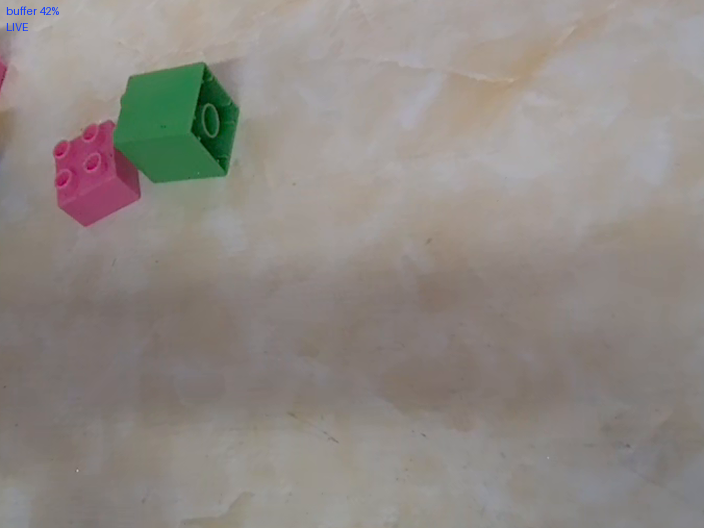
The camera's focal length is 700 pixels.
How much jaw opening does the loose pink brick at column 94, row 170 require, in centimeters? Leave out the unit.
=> 3
